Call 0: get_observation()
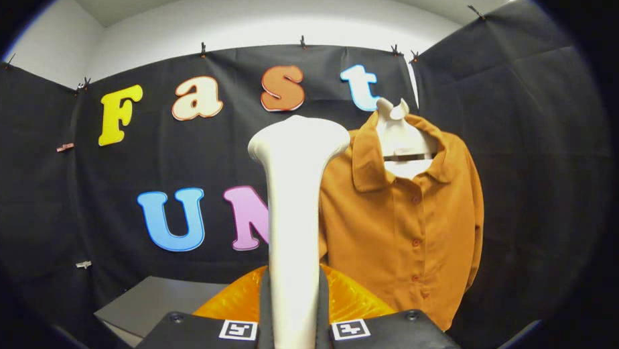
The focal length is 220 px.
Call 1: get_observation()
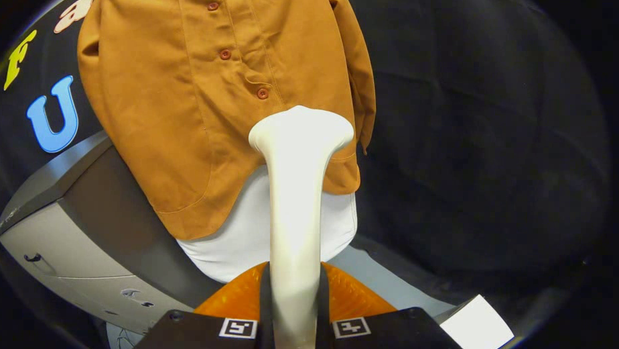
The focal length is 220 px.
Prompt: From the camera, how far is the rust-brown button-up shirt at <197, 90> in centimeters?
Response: 24.7 cm

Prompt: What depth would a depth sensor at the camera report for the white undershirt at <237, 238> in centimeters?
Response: 35.5 cm

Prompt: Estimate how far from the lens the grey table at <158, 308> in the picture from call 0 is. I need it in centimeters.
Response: 34.1 cm

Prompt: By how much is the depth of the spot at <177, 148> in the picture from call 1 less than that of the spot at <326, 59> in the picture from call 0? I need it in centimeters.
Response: 77.8 cm

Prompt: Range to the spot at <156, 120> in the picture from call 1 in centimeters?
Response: 23.2 cm

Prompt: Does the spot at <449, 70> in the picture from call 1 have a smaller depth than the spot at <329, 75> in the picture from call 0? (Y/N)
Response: Y

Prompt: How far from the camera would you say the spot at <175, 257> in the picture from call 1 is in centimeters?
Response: 35.1 cm

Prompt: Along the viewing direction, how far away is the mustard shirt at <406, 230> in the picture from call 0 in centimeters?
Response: 38.7 cm

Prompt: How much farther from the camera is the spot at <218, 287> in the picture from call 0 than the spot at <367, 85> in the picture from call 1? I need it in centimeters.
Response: 11.2 cm

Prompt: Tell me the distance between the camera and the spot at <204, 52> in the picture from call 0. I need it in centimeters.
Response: 86.2 cm

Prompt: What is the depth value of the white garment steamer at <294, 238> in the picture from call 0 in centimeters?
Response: 11.8 cm

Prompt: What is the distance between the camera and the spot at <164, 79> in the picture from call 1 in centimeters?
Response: 21.9 cm

